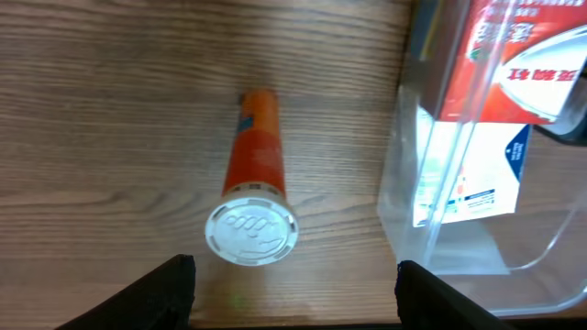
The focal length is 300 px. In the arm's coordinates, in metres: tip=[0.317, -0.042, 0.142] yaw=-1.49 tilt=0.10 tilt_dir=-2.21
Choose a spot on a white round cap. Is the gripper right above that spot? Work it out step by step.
White round cap: pixel (251, 225)
Going straight down, the gripper lands at: (288, 234)
Gap right in the image ≈ -0.014 m
Gap up in the image ≈ 0.005 m
Image right, in the arm's axes = (cos(yaw), sin(yaw)) = (cos(-1.49), sin(-1.49)) = (0.081, -0.997)
Image up, in the arm's axes = (-sin(yaw), cos(yaw)) = (0.997, 0.081)
Move = gap right · image right + gap up · image up = -0.014 · (0.081, -0.997) + 0.005 · (0.997, 0.081) = (0.004, 0.014) m
Target = tip + move = (0.317, -0.042) + (0.004, 0.014) = (0.321, -0.028) m
Distance to move = √(0.004² + 0.014²) = 0.015 m
Lined up (within 0.02 m)? 0.015 < 0.02, so yes
